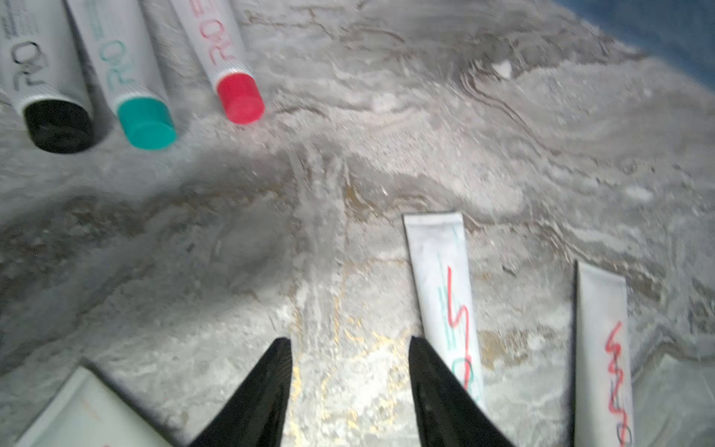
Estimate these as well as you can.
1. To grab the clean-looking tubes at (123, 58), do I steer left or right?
Left.
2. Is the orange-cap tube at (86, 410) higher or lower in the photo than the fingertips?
Lower.
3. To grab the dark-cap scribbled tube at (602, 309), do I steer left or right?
Right.
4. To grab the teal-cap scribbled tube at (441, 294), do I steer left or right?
Right.
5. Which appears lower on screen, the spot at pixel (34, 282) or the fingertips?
The fingertips.
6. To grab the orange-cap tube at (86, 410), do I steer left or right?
Left.
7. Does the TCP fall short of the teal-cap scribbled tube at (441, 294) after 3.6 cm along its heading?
Yes.
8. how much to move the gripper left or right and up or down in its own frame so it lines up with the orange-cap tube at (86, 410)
Left: 16.5 cm, down: 8.2 cm.
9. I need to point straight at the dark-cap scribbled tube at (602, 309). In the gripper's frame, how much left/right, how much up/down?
Right: 20.8 cm, down: 7.2 cm.
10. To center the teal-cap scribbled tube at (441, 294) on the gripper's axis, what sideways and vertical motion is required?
Right: 6.3 cm, down: 4.2 cm.
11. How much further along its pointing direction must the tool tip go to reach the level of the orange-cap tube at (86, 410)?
2.4 cm.
